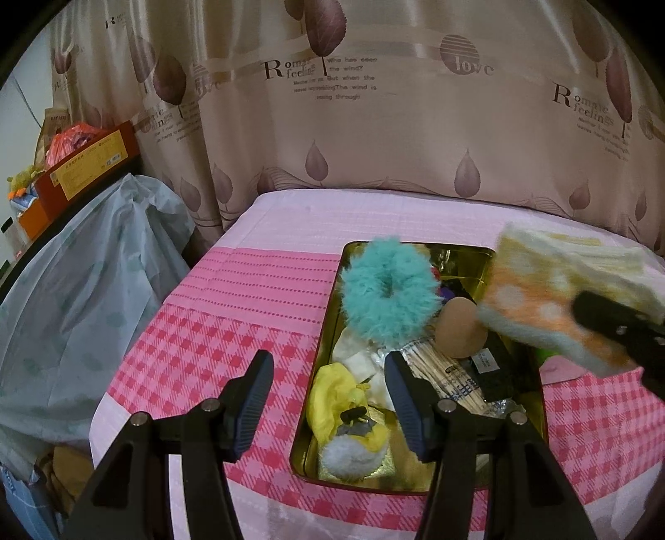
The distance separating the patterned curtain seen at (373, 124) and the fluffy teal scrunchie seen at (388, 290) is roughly 0.334 m.
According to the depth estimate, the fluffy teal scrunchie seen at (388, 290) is 0.188 m from the camera.
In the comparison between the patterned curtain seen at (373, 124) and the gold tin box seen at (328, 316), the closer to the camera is the gold tin box.
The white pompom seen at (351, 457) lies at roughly 0.128 m from the camera.
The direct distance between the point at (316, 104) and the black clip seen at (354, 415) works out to 0.463 m.
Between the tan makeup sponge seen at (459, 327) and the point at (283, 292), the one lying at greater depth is the point at (283, 292).
